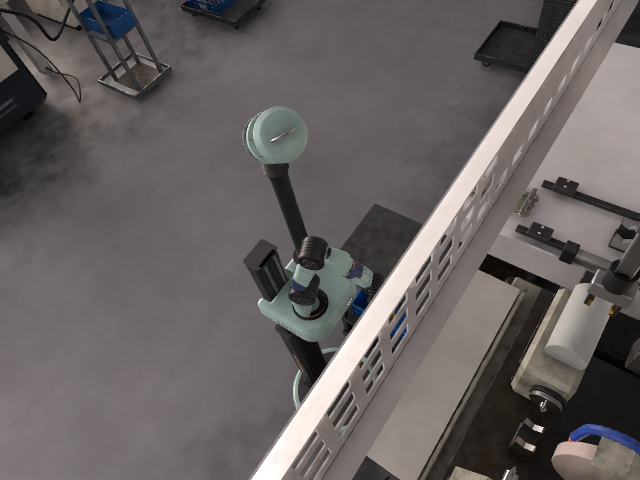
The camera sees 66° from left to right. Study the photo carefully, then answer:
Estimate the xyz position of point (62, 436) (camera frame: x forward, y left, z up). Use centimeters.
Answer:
(269.6, 140.0, -106.9)

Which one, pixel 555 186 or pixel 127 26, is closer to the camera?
pixel 555 186

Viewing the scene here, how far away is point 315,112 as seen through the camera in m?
3.816

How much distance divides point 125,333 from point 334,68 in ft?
8.518

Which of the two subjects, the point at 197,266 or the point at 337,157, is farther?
the point at 337,157

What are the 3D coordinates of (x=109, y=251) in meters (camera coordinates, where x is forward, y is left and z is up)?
(3.370, 1.431, -0.078)

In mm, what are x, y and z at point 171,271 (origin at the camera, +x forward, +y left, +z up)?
(3195, 957, -203)

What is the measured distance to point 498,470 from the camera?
1.433 metres

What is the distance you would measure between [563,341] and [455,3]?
382.5 cm

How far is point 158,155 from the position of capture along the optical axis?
12.556 feet

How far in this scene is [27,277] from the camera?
3.357 m

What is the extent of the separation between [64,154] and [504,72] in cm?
351.3

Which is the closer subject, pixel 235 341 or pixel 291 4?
pixel 235 341

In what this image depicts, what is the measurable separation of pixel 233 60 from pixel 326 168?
1607mm

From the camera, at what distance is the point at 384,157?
3449 mm

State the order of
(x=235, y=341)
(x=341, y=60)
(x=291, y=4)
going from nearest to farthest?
1. (x=235, y=341)
2. (x=341, y=60)
3. (x=291, y=4)

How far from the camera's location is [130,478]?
251.7 centimetres

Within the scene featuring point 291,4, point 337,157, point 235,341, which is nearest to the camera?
point 235,341

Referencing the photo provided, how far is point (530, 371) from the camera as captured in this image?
137.5cm

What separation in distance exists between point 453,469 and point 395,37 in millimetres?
3623

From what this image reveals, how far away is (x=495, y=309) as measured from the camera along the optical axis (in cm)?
169.4

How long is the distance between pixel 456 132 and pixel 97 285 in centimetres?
263.4

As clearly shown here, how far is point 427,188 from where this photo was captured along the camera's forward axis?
324.0 centimetres
